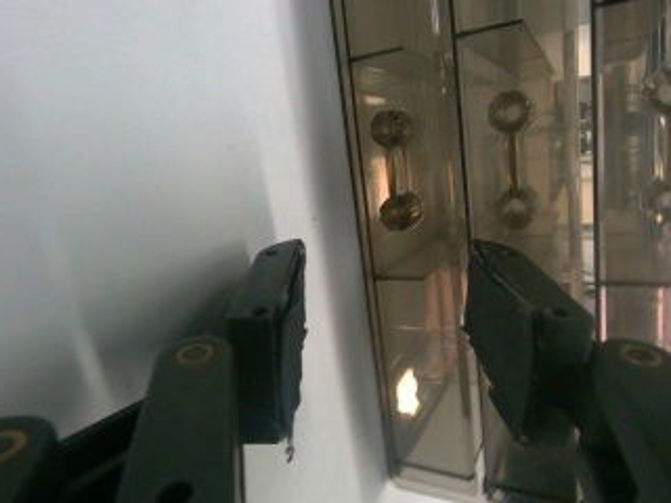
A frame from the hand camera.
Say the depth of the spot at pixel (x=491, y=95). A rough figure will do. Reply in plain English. From the viewpoint of this photo, the spot at pixel (x=491, y=95) is 5 inches away.
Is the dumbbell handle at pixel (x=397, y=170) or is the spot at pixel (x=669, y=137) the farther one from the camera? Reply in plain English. Of the two, the dumbbell handle at pixel (x=397, y=170) and the spot at pixel (x=669, y=137), the farther is the dumbbell handle at pixel (x=397, y=170).
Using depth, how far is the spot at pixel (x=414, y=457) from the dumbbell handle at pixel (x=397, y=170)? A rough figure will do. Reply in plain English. As the crow flies, the spot at pixel (x=414, y=457) to the dumbbell handle at pixel (x=397, y=170) is 4 inches.
